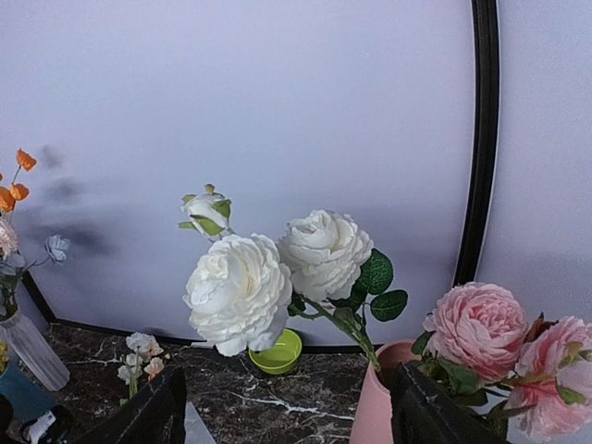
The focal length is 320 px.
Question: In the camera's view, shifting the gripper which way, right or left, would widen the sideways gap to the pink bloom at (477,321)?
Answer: left

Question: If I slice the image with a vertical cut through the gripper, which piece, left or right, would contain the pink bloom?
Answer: right

